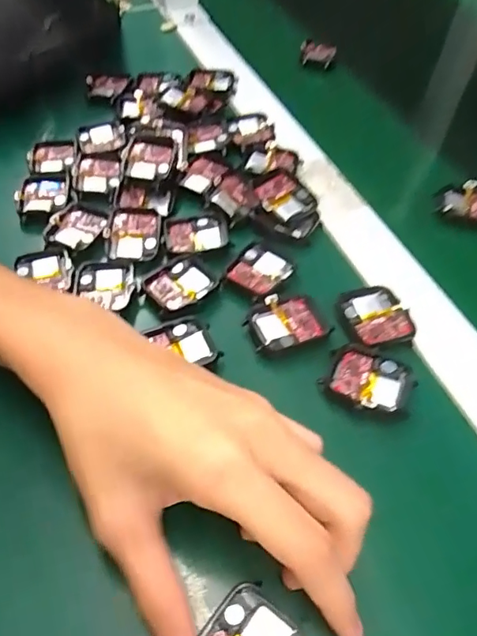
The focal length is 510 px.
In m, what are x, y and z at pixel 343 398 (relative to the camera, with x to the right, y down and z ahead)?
(0.056, 0.044, 0.279)

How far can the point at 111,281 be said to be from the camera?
1.058ft

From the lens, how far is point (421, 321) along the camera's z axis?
31.3 cm

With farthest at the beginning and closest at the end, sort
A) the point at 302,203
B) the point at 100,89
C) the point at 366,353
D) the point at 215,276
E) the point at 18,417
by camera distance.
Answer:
the point at 100,89
the point at 302,203
the point at 215,276
the point at 366,353
the point at 18,417

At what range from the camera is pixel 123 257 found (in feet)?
1.123

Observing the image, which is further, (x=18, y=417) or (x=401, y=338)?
(x=401, y=338)

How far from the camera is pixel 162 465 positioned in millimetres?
184

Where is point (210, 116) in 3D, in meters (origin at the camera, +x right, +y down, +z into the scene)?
(-0.025, -0.167, 0.444)

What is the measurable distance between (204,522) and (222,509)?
0.054m

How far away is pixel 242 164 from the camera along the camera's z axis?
0.408m

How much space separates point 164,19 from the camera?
57.7cm

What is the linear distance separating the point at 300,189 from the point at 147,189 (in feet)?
0.360

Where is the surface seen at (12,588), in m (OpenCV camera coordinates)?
(-0.105, 0.125, 0.219)

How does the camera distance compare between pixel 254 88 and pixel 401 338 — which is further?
pixel 254 88

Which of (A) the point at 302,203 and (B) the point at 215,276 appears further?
(A) the point at 302,203

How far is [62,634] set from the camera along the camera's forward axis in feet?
0.689

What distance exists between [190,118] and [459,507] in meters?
0.351

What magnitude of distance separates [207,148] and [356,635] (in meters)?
0.349

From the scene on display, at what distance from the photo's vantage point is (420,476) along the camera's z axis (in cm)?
25.7

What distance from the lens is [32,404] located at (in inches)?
10.12

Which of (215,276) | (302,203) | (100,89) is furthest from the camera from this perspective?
(100,89)

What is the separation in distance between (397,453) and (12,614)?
0.200 meters

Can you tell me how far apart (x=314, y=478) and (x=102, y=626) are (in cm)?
12.0
